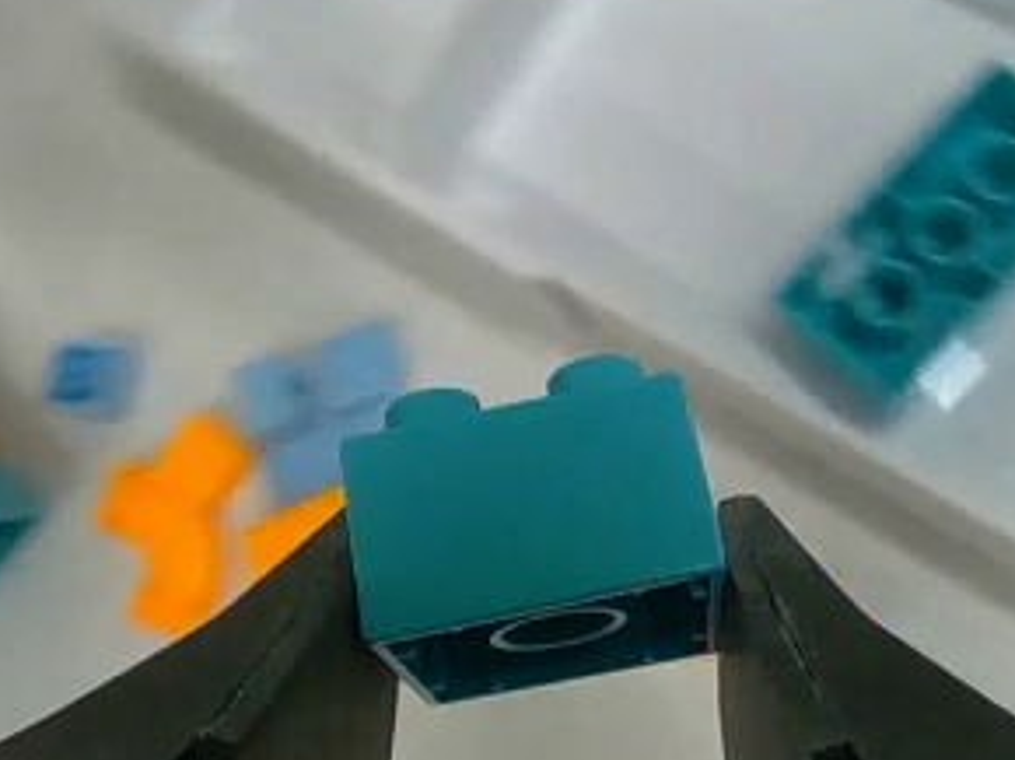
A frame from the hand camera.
(1) Determine whether the teal face brick at pixel (537,541) is narrower than 8 cm.
Solution: Yes.
